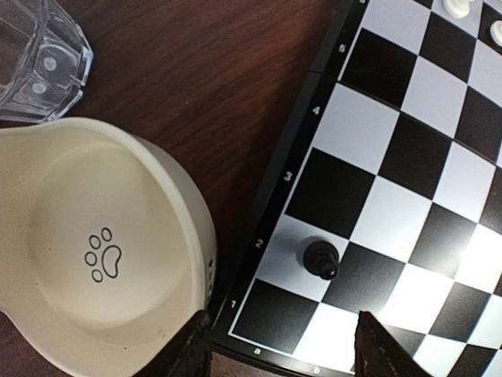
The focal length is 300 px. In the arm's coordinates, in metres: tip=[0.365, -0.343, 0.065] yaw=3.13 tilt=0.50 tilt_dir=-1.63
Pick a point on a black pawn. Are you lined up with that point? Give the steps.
Black pawn: pixel (319, 259)
Going straight down, the gripper lands at: (282, 294)
Gap right in the image: about 0.016 m
Gap up in the image: about 0.018 m
Image right, in the arm's axes = (cos(yaw), sin(yaw)) = (cos(3.13), sin(3.13)) = (-1.000, 0.012)
Image up, in the arm's axes = (-sin(yaw), cos(yaw)) = (-0.012, -1.000)
Move = gap right * image right + gap up * image up = 0.016 * (-1.000, 0.012) + 0.018 * (-0.012, -1.000) = (-0.016, -0.018) m
Target = tip + move = (0.365, -0.343) + (-0.016, -0.018) = (0.349, -0.361) m
Length of the move = sqrt((-0.016)^2 + (-0.018)^2) = 0.024 m
Lined up (within 0.02 m)? 0.024 >= 0.02, so no
